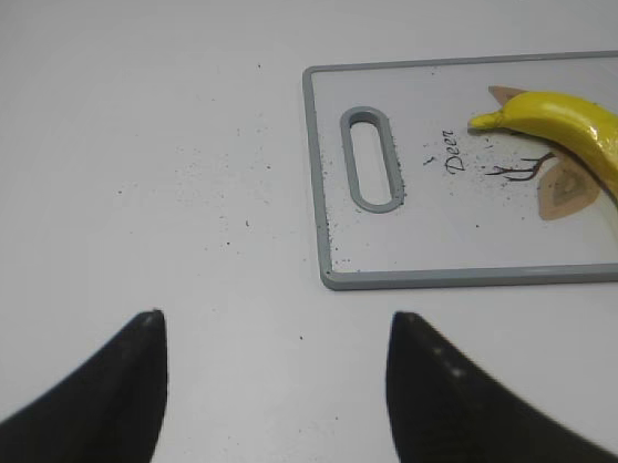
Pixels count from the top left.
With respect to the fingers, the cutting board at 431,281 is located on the right.
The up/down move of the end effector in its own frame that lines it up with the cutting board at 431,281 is 10 centimetres down.
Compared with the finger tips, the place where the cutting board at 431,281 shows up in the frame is higher.
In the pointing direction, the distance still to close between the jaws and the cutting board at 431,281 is 23 centimetres.
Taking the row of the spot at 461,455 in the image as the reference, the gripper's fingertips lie above it.
